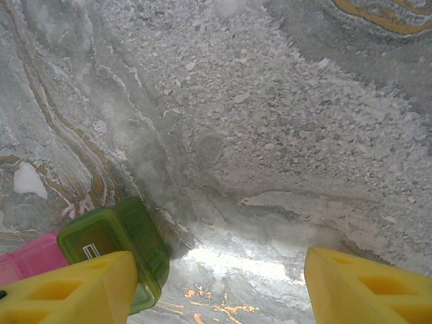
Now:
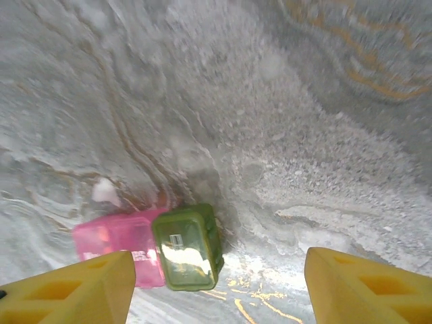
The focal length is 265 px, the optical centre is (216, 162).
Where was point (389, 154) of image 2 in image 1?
[393, 116]
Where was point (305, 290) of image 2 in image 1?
[282, 301]
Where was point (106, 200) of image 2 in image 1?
[31, 191]
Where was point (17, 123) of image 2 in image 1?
out of view
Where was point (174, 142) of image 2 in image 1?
[108, 110]
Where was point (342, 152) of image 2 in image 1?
[328, 116]
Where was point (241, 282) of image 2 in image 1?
[201, 292]
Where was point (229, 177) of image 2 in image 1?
[180, 155]
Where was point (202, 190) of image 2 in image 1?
[146, 173]
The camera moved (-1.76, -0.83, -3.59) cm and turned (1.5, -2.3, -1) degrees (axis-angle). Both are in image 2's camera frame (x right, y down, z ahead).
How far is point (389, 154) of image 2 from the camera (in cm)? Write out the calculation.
In image 1: (393, 116)
Lens distortion: small
Without the rotation = (393, 116) rotated by (-1.5, 2.3, 1) degrees = (409, 125)
Shift in y = 125 - 154 = -29 px
Pixels from centre = 125 - 162 = -37 px
Depth = (focal length · move down - pixels from centre · move ahead) / shift = (265 · (-0.83) - (-37) · (-3.59)) / (-29) = (-219.95 - 132.83) / (-29) = -352.78 / (-29) = 12.2 cm
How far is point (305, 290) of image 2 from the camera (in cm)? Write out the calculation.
In image 1: (282, 301)
Lens distortion: small
Without the rotation = (282, 301) rotated by (-1.5, 2.3, 1) degrees = (292, 313)
Shift in y = 313 - 290 = 23 px
Pixels from centre = 313 - 162 = 151 px
Depth = (focal length · move down - pixels from centre · move ahead) / shift = (265 · (-0.83) - 151 · (-3.59)) / 23 = (-219.95 - (-542.09)) / 23 = 322.14 / 23 = 14.0 cm
